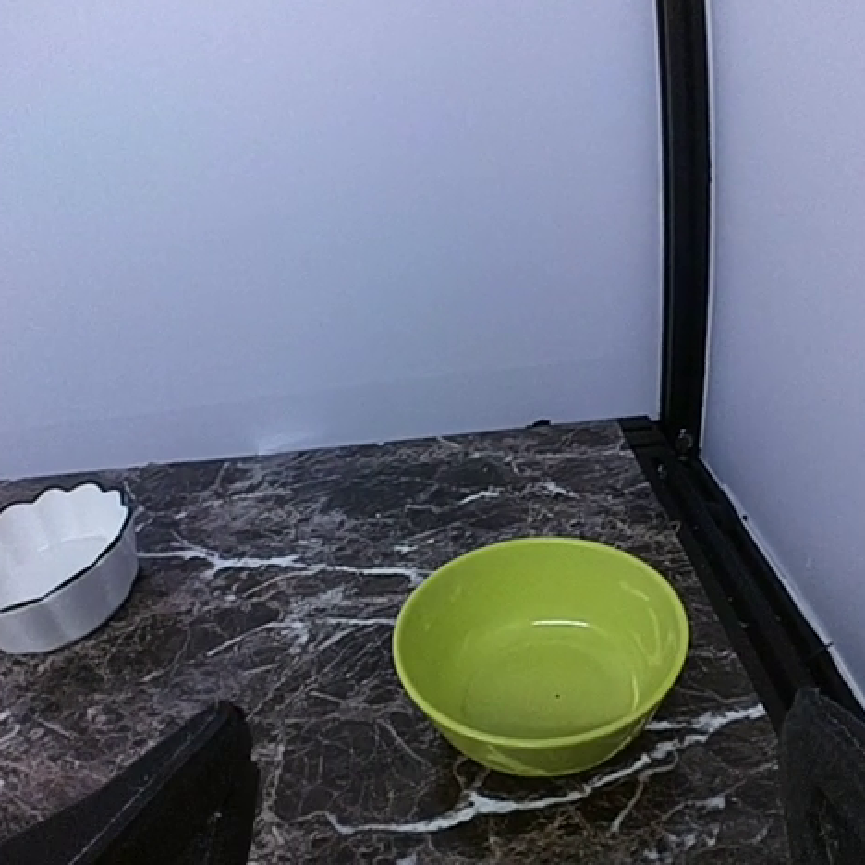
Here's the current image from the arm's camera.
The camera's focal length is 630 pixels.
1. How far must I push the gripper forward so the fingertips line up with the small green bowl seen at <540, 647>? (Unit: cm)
14.2 cm
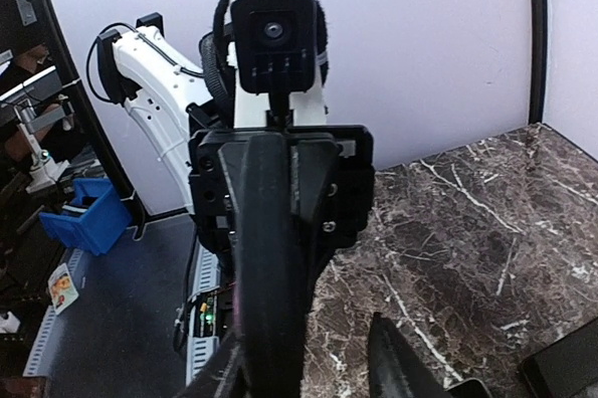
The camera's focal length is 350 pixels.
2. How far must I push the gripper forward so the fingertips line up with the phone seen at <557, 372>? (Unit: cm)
8.4 cm
